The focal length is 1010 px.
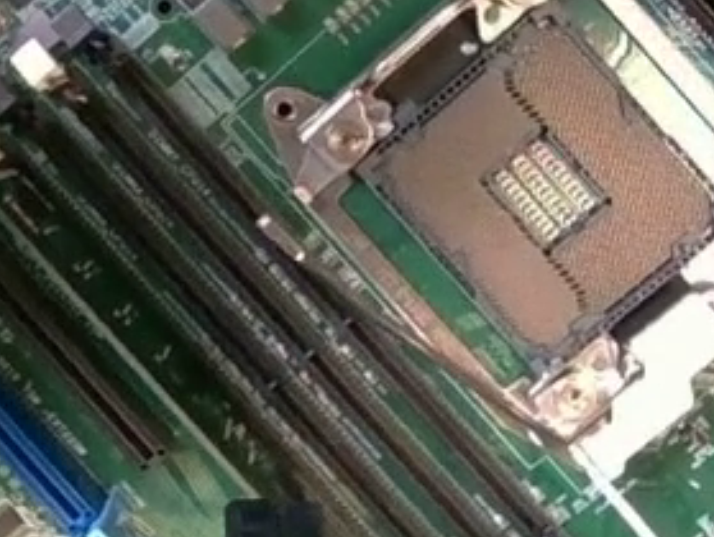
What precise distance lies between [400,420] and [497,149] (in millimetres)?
61

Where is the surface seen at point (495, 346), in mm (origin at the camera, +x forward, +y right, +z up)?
(220, 28, -16)

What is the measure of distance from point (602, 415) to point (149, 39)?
120 mm

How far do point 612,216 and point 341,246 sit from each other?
2.17 inches

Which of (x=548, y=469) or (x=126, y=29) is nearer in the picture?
(x=126, y=29)

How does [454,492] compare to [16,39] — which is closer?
[16,39]

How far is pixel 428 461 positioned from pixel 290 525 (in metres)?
0.087

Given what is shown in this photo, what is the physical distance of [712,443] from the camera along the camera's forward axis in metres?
0.228

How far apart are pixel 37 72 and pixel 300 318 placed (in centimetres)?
7.5

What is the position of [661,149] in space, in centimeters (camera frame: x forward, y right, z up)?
(21.3, 6.0, 2.5)

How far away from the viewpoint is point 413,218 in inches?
8.28

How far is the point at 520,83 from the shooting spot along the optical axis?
0.684 ft

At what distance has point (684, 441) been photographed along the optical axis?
0.746 ft

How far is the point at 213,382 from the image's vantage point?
0.210 metres

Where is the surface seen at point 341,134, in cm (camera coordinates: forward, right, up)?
(20.4, -0.3, 2.7)

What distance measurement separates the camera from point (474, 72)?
0.676 feet

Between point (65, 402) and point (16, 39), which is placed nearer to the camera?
point (16, 39)

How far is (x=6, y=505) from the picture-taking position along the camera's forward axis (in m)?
0.219

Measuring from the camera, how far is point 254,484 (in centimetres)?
21.6

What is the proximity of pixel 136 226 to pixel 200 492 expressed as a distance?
60mm

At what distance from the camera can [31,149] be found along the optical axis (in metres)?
0.204
